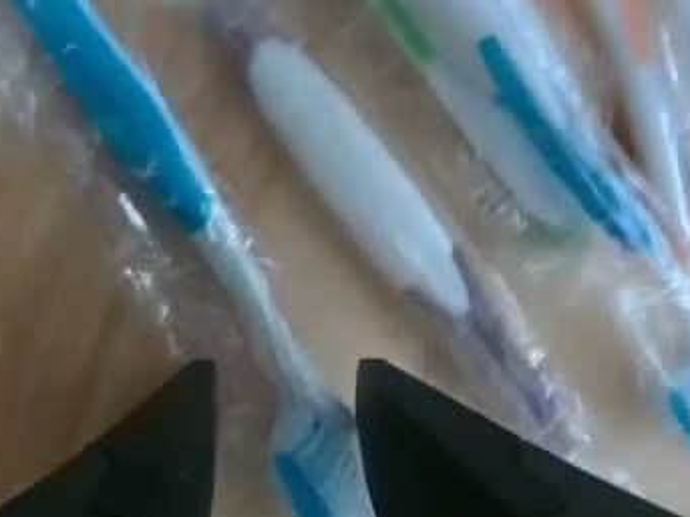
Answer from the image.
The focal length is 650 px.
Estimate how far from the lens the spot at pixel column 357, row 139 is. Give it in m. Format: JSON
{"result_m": 0.109}

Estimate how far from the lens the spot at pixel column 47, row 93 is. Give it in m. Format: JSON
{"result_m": 0.087}

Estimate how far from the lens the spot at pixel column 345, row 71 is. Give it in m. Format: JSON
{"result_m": 0.117}

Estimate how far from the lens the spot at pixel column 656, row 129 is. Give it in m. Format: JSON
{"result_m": 0.159}

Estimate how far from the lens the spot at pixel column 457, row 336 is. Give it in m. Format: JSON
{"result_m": 0.132}

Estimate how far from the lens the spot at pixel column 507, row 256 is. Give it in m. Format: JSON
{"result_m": 0.143}

